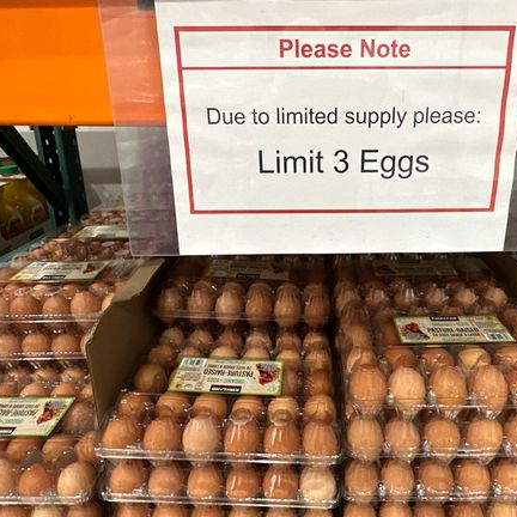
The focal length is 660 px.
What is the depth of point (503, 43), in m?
0.46
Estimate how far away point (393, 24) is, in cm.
44.5
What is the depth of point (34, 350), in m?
0.77
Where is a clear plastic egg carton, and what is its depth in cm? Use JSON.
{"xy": [466, 385], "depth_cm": 65.4}
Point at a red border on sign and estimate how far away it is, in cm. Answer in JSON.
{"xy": [289, 68], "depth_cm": 45.5}
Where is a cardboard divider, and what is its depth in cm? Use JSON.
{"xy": [123, 335], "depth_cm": 69.1}
